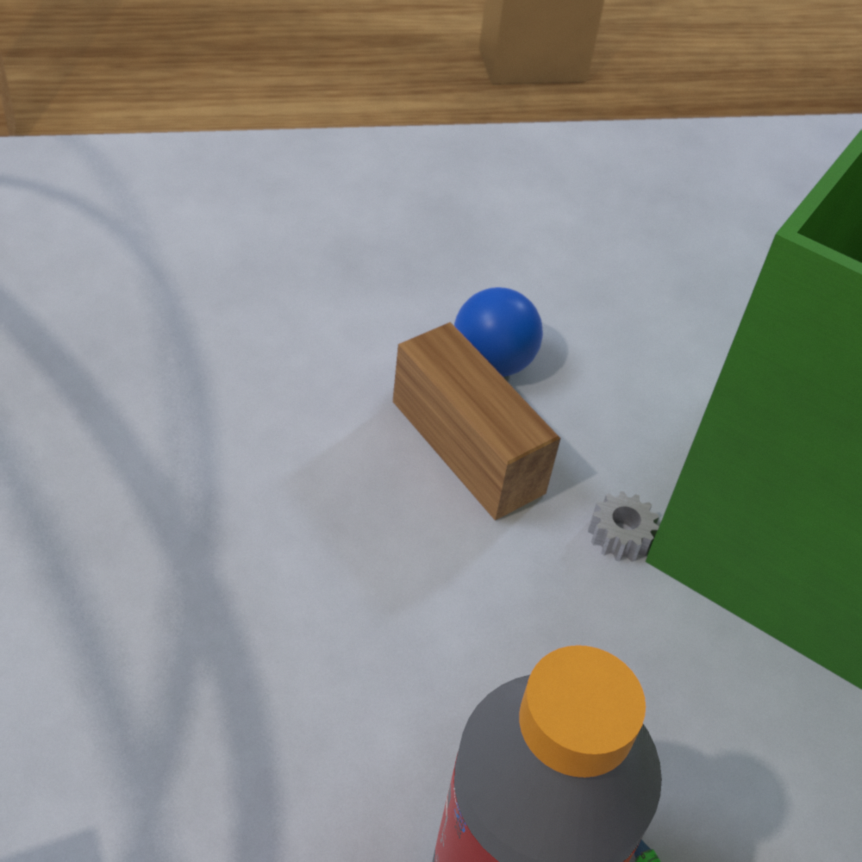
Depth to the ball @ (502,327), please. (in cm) 50.6 centimetres.
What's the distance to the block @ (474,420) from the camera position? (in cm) 46.6 centimetres.
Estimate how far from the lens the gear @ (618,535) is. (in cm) 46.8 centimetres.
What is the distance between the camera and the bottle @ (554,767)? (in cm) 29.4 centimetres.
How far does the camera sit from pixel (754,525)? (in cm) 42.6 centimetres.
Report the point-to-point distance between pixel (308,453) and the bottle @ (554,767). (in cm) 23.0 centimetres.
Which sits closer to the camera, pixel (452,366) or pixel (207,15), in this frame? Pixel (452,366).
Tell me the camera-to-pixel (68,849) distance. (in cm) 38.0 centimetres.
